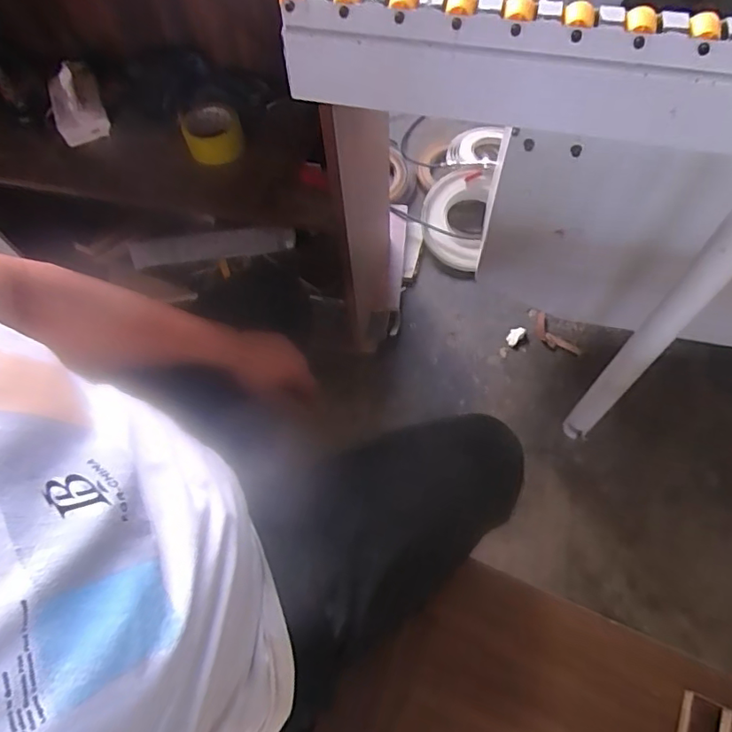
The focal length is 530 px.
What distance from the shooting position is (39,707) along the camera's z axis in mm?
219

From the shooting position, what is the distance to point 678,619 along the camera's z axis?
0.994m

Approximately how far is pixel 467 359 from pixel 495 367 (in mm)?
69

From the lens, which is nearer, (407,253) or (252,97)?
(252,97)

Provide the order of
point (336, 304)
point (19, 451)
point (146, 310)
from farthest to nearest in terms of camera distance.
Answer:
point (336, 304)
point (146, 310)
point (19, 451)

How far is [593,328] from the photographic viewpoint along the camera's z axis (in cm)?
128.5

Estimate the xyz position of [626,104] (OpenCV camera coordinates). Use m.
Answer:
(0.231, -0.231, 0.465)

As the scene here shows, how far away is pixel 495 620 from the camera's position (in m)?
0.672

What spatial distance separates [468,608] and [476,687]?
88 mm

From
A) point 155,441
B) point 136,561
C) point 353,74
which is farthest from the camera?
point 353,74

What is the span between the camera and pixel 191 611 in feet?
1.133

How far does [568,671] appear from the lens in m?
0.642

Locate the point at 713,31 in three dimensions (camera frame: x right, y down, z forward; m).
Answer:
(0.281, -0.270, 0.425)

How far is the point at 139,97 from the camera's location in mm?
986

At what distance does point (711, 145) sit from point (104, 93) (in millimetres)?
1009

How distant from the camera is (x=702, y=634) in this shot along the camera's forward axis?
3.215 ft

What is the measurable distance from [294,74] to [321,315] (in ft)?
2.534

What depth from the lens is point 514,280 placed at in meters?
1.083

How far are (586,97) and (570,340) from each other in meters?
0.900

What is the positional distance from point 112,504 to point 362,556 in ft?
1.066

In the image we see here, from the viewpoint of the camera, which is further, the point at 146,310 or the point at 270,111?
the point at 270,111

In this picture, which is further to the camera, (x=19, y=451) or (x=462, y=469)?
(x=462, y=469)

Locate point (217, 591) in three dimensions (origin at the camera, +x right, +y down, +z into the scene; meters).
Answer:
(-0.111, 0.169, 0.395)
